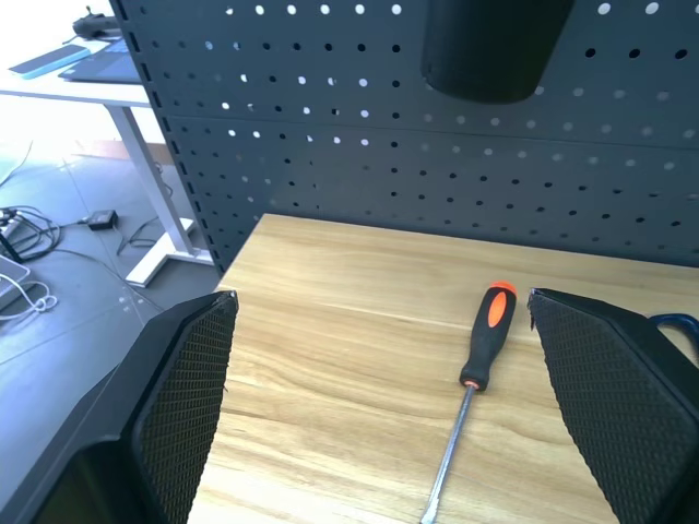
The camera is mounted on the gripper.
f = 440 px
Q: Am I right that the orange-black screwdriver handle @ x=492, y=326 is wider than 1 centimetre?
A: Yes.
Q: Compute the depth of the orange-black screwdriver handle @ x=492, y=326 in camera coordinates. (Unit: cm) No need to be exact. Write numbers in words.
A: Thirty centimetres.
